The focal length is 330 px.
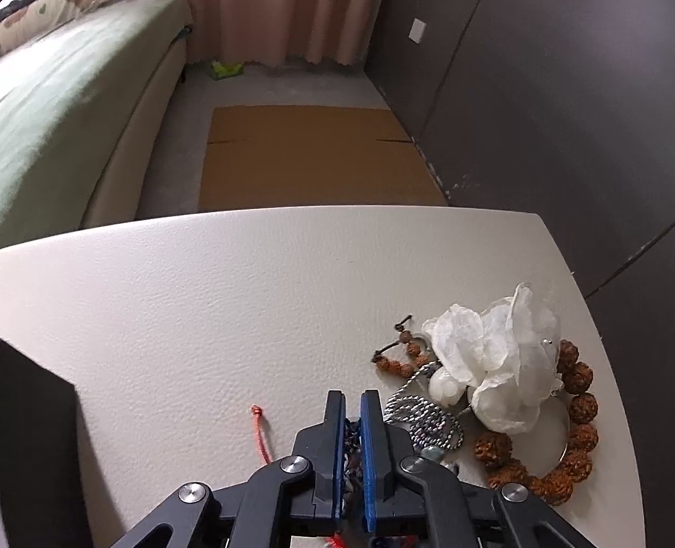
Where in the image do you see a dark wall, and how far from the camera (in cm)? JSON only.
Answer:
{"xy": [588, 105], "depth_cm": 40.9}

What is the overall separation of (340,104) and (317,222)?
1128 mm

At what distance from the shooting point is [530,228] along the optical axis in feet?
0.721

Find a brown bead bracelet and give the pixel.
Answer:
(562, 446)

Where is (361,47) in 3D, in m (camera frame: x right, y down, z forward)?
(0.095, -1.050, 1.248)

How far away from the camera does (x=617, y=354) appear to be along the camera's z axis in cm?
40.2

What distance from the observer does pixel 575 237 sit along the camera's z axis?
49.6 cm

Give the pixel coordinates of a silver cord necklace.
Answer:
(426,422)

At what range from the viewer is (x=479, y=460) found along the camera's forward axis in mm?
119

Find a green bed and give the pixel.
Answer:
(28, 121)

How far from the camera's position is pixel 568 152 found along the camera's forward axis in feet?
1.584

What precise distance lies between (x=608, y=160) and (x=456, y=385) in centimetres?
55.7

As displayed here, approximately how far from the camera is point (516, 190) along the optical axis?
0.638 meters

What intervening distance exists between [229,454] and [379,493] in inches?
2.92

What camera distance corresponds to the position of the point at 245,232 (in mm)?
174

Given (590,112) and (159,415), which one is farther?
(590,112)

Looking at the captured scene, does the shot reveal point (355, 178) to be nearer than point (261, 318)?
No

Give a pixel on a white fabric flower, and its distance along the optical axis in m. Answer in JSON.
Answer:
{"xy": [498, 366], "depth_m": 0.111}

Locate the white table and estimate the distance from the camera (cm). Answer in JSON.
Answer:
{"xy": [220, 307], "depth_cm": 14.7}

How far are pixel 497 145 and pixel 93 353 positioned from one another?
81.7 cm

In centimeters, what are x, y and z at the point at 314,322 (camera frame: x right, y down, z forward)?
(-1.1, 2.3, 15.2)

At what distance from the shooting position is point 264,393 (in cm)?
13.0

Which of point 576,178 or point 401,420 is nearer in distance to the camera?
point 401,420
